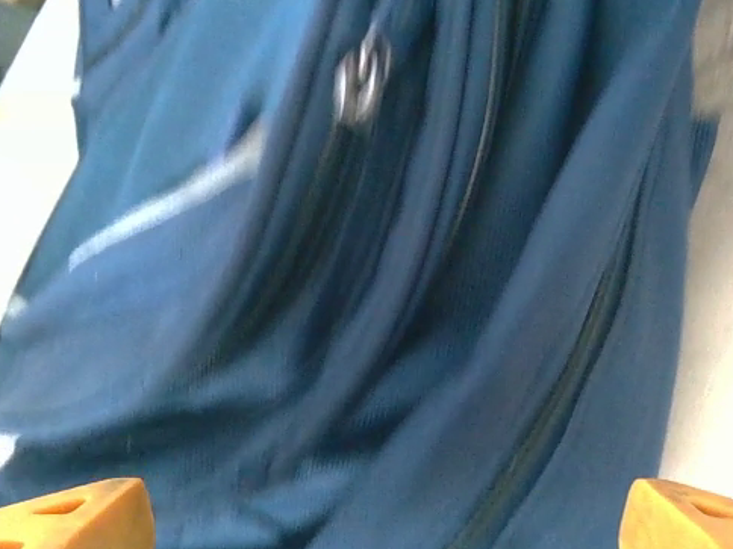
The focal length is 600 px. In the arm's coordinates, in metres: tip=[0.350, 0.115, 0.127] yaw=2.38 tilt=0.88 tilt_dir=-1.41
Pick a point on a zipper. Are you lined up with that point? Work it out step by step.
Zipper: at (512, 484)
Spot straight below the gripper: (579, 440)
Gap right in the picture ≈ -0.011 m
Gap up in the picture ≈ -0.010 m
Picture right, in the arm's axes = (cos(yaw), sin(yaw)) = (cos(2.38), sin(2.38)) = (-0.724, 0.690)
Picture up, in the arm's axes = (-sin(yaw), cos(yaw)) = (-0.690, -0.724)
Move = gap right × picture right + gap up × picture up = -0.011 × (-0.724, 0.690) + (-0.010) × (-0.690, -0.724) = (0.015, 0.000) m
New position = tip + move = (0.350, 0.115) + (0.015, 0.000) = (0.365, 0.115) m
Distance to move = √(0.015² + 0.000²) = 0.015 m
Lined up (within 0.02 m)? 0.015 < 0.02, so yes
